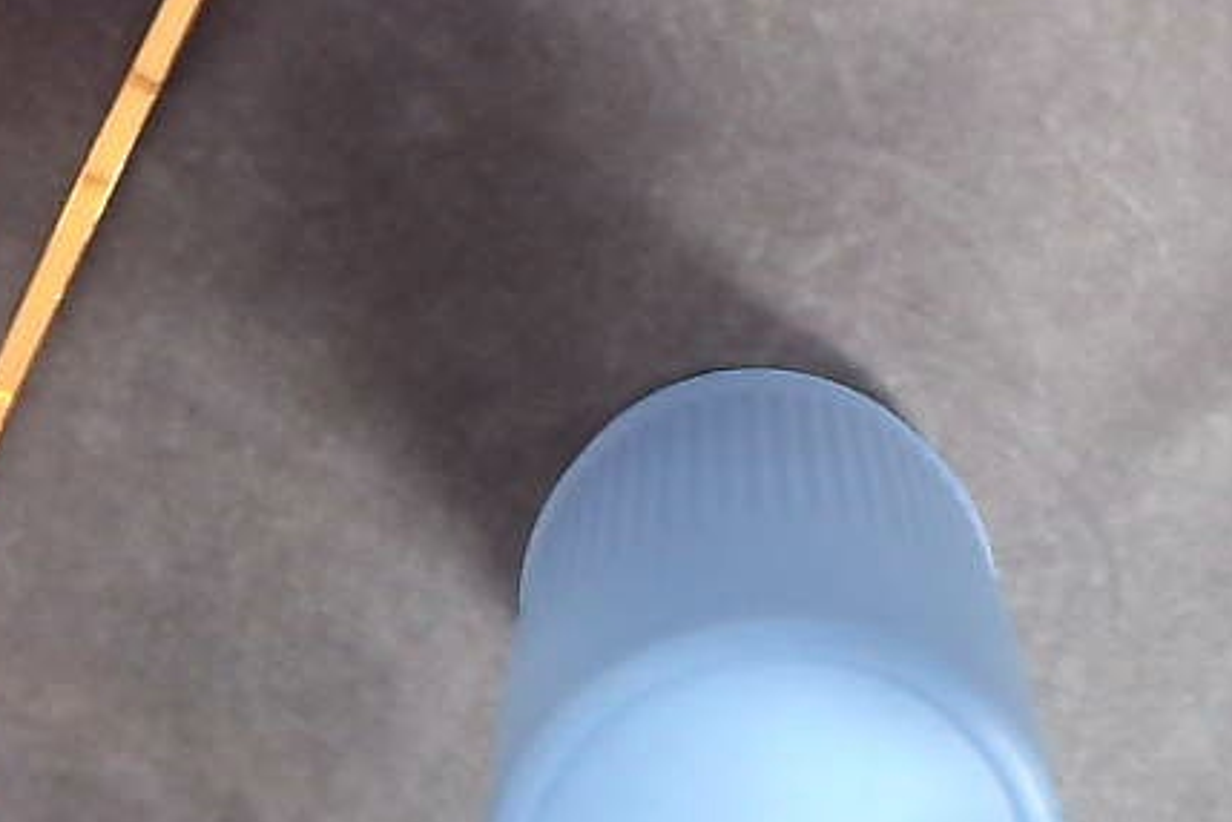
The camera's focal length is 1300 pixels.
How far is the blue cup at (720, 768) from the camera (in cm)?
12.4
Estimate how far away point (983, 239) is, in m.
0.238
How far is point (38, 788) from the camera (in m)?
0.251
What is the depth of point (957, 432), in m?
0.245
